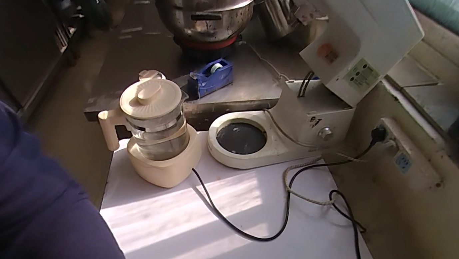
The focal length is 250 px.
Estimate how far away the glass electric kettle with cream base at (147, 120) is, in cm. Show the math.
Endpoints: (122, 92), (195, 166)
True size ≈ 25.4 cm
Apparent size = √((195 − 122)² + (166 − 92)²) = 104 px
Depth = focal length × true size / apparent size = 250 × 25.4 / 104 = 61.1 cm
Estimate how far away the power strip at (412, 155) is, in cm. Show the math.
Endpoints: (381, 118), (432, 188)
True size ≈ 18.6 cm
Apparent size = √((432 − 381)² + (188 − 118)²) = 87 px
Depth = focal length × true size / apparent size = 250 × 18.6 / 87 = 53.4 cm
